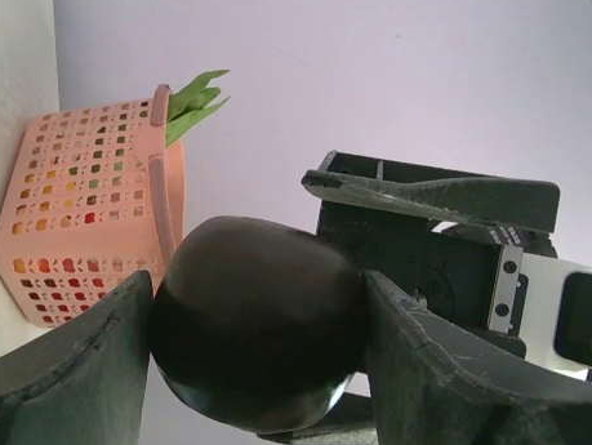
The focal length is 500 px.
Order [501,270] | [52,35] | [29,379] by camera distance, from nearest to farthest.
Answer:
1. [29,379]
2. [501,270]
3. [52,35]

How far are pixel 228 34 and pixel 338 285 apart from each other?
0.784m

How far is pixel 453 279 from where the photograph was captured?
0.247 meters

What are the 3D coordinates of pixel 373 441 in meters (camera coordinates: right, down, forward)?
(0.028, 0.081, 0.186)

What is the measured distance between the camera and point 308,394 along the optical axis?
0.122m

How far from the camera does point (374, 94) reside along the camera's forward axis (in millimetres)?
863

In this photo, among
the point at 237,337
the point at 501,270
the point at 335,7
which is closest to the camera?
the point at 237,337

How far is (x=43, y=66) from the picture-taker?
2.154 feet

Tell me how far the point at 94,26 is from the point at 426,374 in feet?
2.827

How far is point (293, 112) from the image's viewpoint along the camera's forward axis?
0.839m

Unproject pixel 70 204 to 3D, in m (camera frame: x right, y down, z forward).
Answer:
(-0.219, -0.017, 0.472)

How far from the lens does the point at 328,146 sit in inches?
33.25

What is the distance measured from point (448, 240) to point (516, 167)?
0.724 meters

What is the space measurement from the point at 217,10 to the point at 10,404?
0.862 m

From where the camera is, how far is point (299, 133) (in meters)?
0.838

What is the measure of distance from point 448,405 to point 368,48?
0.857 metres

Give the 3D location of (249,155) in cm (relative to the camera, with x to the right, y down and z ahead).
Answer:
(-7.7, -11.0, 82.3)

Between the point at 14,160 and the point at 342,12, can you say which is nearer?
the point at 14,160

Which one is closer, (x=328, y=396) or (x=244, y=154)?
(x=328, y=396)

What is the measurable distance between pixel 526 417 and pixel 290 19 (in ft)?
2.862

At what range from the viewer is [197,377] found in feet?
0.400

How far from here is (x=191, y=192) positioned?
0.804 metres

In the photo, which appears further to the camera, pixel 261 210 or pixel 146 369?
pixel 261 210
